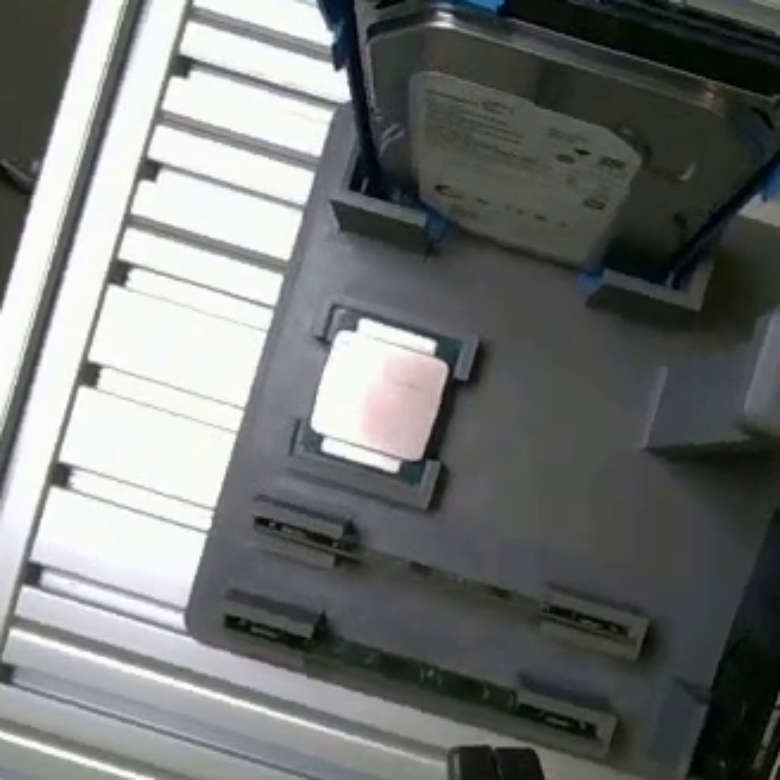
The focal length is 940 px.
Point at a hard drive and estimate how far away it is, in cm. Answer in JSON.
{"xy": [541, 129], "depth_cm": 23.0}
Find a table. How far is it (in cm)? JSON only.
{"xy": [115, 429], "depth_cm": 35.3}
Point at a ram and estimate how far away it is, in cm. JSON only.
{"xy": [417, 674], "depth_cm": 34.8}
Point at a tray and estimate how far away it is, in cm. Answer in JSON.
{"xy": [541, 502], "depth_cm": 34.2}
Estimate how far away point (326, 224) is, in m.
0.340
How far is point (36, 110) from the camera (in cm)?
115.2
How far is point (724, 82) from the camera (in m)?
0.191
